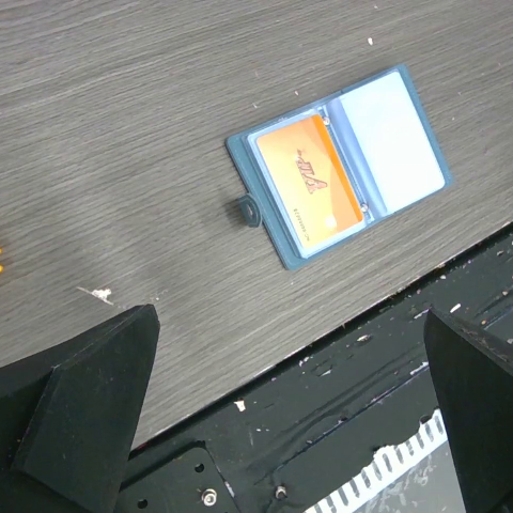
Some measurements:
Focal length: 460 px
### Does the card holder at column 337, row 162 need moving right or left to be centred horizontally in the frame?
left

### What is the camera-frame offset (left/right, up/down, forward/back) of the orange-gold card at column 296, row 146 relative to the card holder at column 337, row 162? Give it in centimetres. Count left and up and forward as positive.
+3.0, +0.9, -1.1

